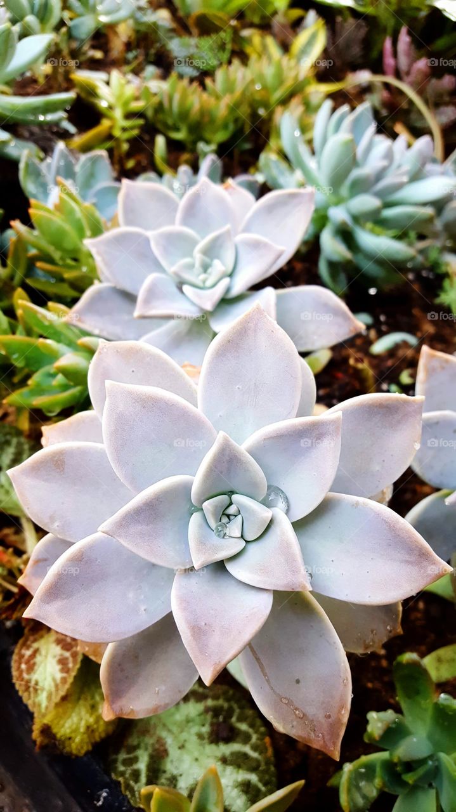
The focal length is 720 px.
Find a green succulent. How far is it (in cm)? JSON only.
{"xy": [60, 244], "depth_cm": 31.8}
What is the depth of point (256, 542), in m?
0.209
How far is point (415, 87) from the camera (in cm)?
41.4
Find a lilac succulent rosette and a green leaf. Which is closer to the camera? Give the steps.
Lilac succulent rosette: at (224, 530), depth ~ 21.2 cm
Green leaf: at (76, 715), depth ~ 24.2 cm
Compare the depths: 21.2 < 24.2
Closer: lilac succulent rosette
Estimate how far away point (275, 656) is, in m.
0.212
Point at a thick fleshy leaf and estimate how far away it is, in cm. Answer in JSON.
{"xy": [299, 672], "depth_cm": 21.0}
